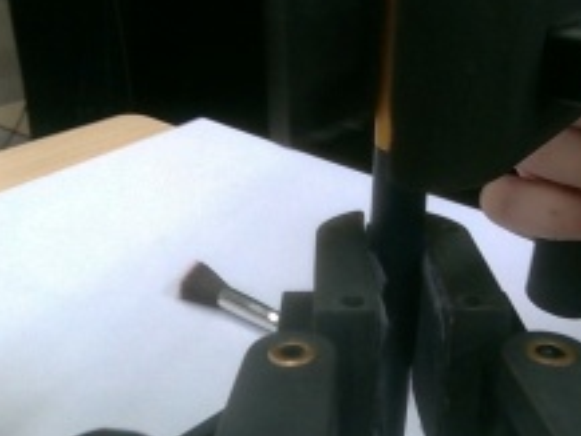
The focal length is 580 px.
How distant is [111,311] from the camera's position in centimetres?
34.8

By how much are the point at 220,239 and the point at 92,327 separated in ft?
0.41

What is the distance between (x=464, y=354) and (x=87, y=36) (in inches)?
57.97

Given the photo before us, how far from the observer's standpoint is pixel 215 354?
1.065 ft

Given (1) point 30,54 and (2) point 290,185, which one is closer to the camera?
(2) point 290,185

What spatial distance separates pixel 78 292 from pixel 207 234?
0.347 feet

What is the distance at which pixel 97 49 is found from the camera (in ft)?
4.69

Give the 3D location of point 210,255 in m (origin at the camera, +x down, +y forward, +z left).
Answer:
(0.026, 0.411, 0.055)

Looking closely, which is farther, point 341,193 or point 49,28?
point 49,28

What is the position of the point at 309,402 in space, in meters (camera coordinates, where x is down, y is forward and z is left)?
(0.020, 0.061, -0.002)

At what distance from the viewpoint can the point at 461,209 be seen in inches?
20.30

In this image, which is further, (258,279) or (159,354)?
(258,279)

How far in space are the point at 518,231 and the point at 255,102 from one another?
125.8 centimetres

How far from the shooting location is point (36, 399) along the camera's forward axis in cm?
28.5

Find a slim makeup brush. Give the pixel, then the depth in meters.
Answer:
(392, 236), 0.091 meters

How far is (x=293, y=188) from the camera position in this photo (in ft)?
1.69

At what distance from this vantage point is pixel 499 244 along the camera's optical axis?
1.526 feet

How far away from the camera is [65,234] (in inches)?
16.32
